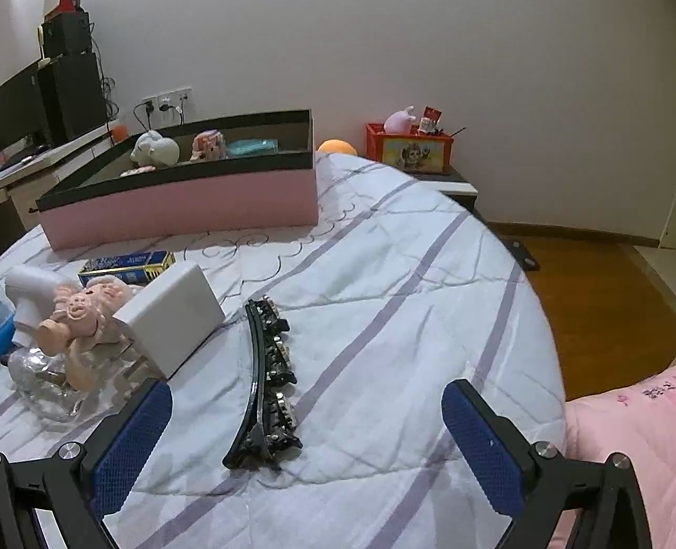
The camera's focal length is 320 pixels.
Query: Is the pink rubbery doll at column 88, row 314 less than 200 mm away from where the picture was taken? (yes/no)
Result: yes
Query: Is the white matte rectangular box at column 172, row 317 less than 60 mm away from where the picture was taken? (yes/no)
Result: no
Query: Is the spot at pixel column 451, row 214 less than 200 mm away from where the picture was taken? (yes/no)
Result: no
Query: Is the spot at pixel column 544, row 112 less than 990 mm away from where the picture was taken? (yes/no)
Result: no
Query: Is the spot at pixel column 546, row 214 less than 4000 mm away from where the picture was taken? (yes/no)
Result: yes
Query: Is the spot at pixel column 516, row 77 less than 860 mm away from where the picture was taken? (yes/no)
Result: no
